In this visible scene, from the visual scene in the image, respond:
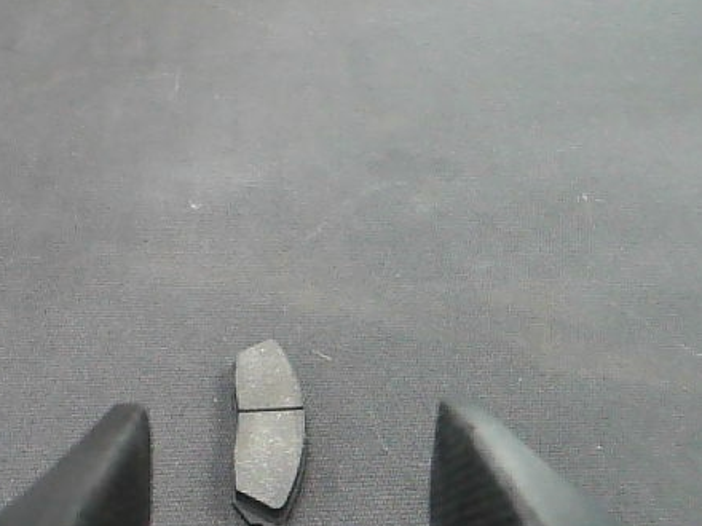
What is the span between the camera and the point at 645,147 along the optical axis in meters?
0.626

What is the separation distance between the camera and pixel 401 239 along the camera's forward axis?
50.3 cm

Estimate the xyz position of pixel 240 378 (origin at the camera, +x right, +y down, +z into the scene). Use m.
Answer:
(-0.054, 0.056, 0.382)

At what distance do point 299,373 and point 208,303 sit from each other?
70 millimetres

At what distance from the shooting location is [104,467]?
0.101 metres

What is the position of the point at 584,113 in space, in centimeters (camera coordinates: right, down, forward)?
(18.9, -12.2, 65.9)

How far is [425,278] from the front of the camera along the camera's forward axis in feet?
1.564

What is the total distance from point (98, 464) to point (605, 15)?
0.824 metres

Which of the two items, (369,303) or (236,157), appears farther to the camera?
(236,157)

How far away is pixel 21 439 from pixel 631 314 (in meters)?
0.336

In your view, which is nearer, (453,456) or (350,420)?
(453,456)

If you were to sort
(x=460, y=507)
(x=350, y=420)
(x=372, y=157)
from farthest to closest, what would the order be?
1. (x=372, y=157)
2. (x=350, y=420)
3. (x=460, y=507)

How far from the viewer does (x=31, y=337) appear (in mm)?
402

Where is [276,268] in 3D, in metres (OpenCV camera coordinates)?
(-0.044, 0.003, 0.469)

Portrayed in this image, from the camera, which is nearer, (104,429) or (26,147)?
(104,429)

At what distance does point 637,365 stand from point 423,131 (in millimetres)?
255

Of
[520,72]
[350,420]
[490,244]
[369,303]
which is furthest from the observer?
[520,72]

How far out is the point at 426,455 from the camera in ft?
1.241

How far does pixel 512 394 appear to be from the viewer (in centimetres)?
41.3

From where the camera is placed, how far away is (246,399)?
1.219ft

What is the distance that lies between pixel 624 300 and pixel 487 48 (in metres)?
0.346

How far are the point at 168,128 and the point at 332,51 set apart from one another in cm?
20.1

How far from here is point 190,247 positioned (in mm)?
474
